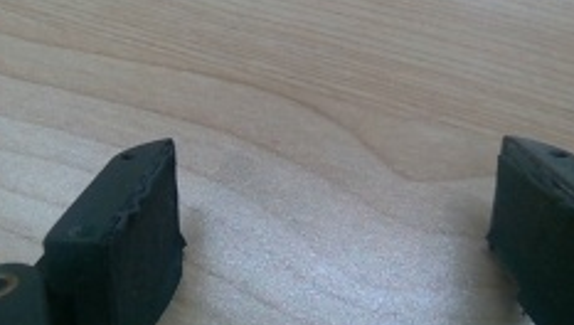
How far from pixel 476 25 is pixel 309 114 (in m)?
0.051

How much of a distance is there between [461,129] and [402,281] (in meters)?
0.039

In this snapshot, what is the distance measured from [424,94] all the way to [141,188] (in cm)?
7.5

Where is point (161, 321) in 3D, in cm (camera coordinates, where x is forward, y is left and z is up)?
(10.2, 2.4, -3.0)

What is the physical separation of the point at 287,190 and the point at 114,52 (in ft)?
0.189

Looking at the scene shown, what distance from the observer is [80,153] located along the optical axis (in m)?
0.119

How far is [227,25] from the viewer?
136 mm

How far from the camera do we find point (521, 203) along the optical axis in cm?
8.3

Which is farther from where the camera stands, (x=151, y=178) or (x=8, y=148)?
(x=8, y=148)

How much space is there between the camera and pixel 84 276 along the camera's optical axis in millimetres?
63

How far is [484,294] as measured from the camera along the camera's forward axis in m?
0.103

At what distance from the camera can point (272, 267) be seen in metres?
0.106

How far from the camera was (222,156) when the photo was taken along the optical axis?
0.118 metres

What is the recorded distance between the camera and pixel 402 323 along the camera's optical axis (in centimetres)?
10.0

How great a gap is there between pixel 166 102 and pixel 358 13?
54 mm

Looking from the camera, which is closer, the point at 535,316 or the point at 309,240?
the point at 535,316

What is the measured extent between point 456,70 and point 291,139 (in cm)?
4.4

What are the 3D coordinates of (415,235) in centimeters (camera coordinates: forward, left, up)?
(10.9, -2.6, -1.5)

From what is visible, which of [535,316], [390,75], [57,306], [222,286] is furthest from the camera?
[390,75]

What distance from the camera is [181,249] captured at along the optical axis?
0.106 metres

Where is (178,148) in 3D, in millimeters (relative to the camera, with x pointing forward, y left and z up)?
(119, 24, 3)

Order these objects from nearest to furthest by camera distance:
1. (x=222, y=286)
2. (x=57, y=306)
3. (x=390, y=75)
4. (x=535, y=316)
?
(x=57, y=306) → (x=535, y=316) → (x=222, y=286) → (x=390, y=75)

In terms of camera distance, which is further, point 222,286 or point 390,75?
point 390,75
